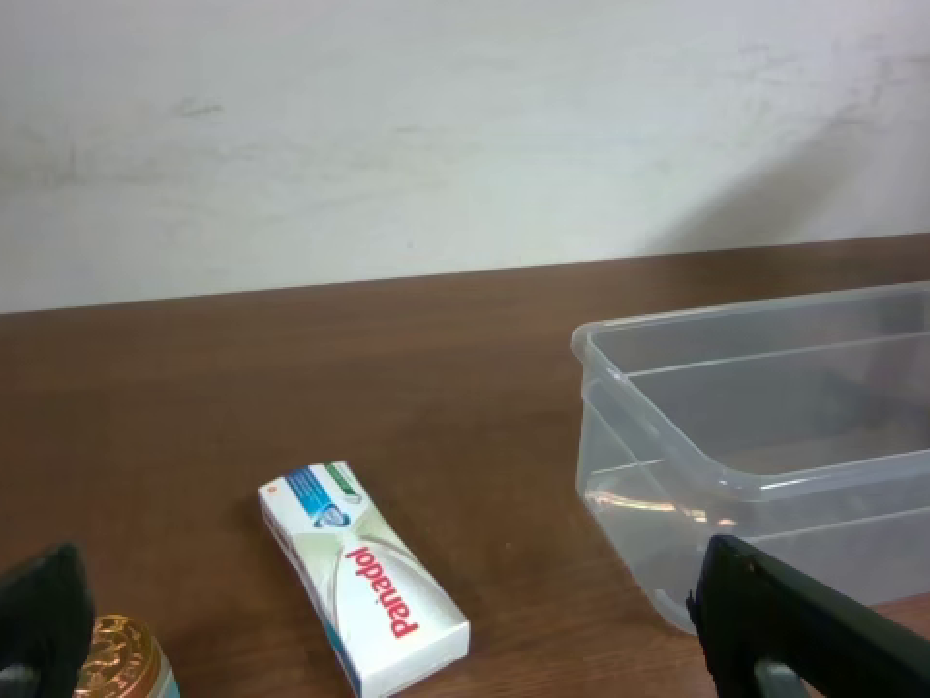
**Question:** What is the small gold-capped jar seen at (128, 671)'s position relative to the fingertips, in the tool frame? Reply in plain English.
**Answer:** 9 centimeters left, 12 centimeters down and 7 centimeters forward in the gripper frame.

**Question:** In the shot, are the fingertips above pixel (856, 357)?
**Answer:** No.

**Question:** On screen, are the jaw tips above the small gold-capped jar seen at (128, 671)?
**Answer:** Yes.

